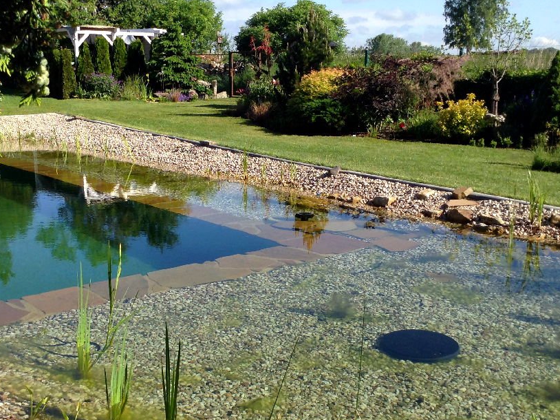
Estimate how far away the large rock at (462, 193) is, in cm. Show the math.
Endpoints: (451, 192), (472, 192)
Actual size ≈ 28.0 cm
Size in the image = 472 - 451 = 21 px
Focal length ≈ 670 px
Depth = focal length * actual size / size in the image = 670 * 28.0 / 21 = 893.3 cm
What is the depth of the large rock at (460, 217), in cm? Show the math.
Endpoints: (444, 213), (473, 217)
Actual size ≈ 35.4 cm
Size in the image = sqrt((473 - 444)^2 + (217 - 213)^2) = 29 px
Depth = focal length * actual size / size in the image = 670 * 35.4 / 29 = 817.9 cm
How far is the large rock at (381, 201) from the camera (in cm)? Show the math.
Endpoints: (369, 201), (396, 201)
Actual size ≈ 36.0 cm
Size in the image = 396 - 369 = 27 px
Depth = focal length * actual size / size in the image = 670 * 36.0 / 27 = 893.3 cm
